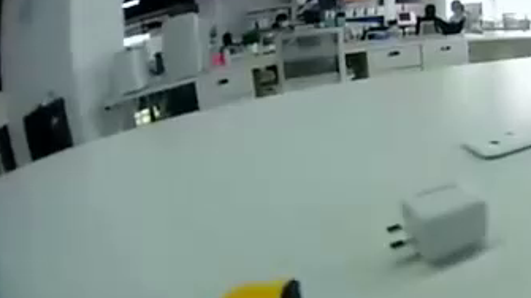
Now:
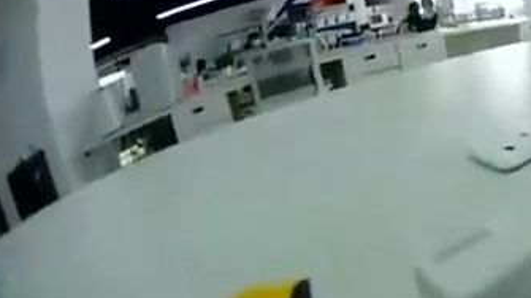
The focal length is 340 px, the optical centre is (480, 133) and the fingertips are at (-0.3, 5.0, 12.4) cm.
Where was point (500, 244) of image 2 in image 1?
[462, 194]
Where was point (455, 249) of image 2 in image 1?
[432, 193]
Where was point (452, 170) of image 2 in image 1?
[446, 153]
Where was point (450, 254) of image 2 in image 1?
[428, 196]
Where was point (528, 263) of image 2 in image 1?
[476, 209]
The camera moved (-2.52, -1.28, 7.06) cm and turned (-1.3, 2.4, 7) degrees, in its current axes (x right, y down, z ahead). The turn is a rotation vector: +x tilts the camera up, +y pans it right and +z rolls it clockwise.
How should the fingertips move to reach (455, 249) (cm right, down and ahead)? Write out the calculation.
Match in image 1: (432, 193)
Lens distortion: small
Without the rotation = (432, 193) rotated by (1.3, -2.4, -7) degrees = (425, 192)
Shift in y = 192 − 249 = -57 px
Pixels from centre = 192 − 133 = 59 px
Depth = (focal length × move down − pixels from centre × move ahead) / shift = (340 × (-1.28) − 59 × 7.06) / (-57) = (-435.2 − 416.54) / (-57) = -851.74 / (-57) = 14.9 cm
Right of the camera ≈ -1.1 cm
Down from the camera ≈ 5.3 cm
From the fingertips = (right, down, depth) − fingertips = (-1.1, 5.3, 14.9) − (-0.3, 5.0, 12.4) = (-0.8, 0.3, 2.5) cm
Between the fingers? no
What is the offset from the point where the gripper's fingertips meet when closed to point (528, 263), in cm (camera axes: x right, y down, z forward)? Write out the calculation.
Match in image 1: (476, 209)
Lens distortion: too large to triangulate
Depth ≈ 13.0 cm
Right of the camera ≈ 2.0 cm
Down from the camera ≈ 5.3 cm
From the fingertips = (right, down, depth) − fingertips = (2.0, 5.3, 13.0) − (-0.3, 5.0, 12.4) = (2.3, 0.3, 0.6) cm
Between the fingers? maybe
